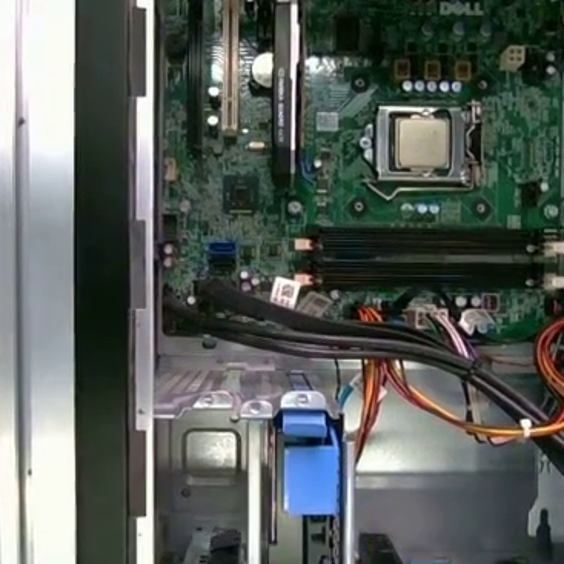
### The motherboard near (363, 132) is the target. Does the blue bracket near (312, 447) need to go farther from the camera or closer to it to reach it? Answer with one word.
Farther

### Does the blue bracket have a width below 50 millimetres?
Yes

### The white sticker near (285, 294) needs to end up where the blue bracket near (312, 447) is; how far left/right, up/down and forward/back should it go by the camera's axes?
Right: 8 millimetres; down: 61 millimetres; back: 68 millimetres

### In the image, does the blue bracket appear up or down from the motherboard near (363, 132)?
Down

